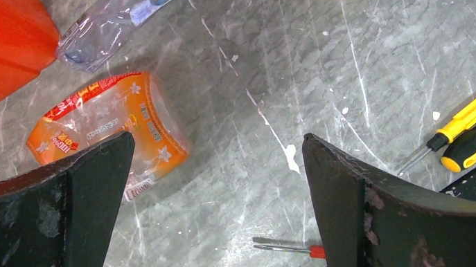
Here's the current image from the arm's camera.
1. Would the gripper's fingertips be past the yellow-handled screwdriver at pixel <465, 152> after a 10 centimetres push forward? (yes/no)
Yes.
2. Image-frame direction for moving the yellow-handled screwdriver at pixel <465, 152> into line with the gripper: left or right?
left
